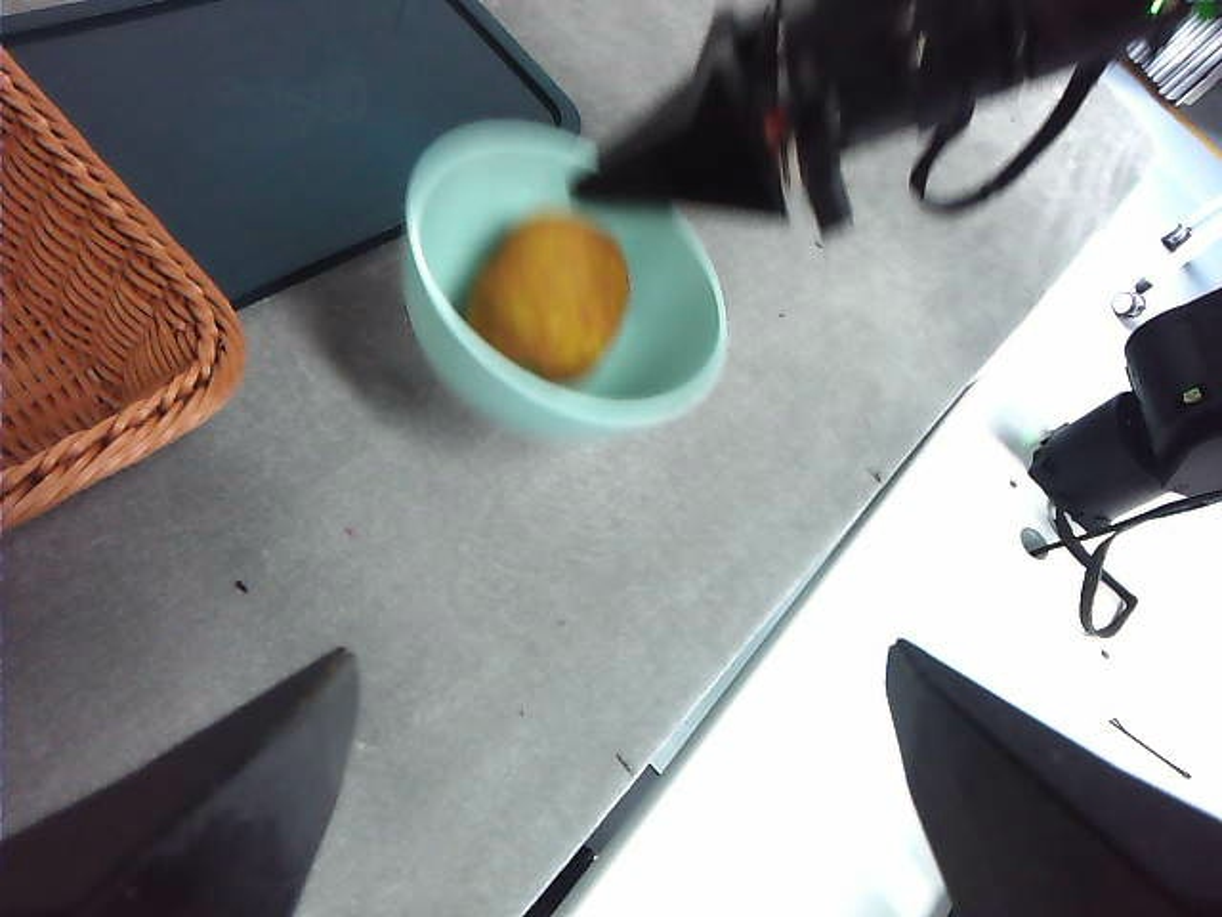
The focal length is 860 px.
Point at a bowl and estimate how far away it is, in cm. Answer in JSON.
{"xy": [489, 172], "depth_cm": 34.2}
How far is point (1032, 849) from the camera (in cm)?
8.5
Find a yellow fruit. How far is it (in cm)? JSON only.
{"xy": [548, 295], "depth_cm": 34.0}
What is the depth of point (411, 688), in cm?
32.2
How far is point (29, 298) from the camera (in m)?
0.32
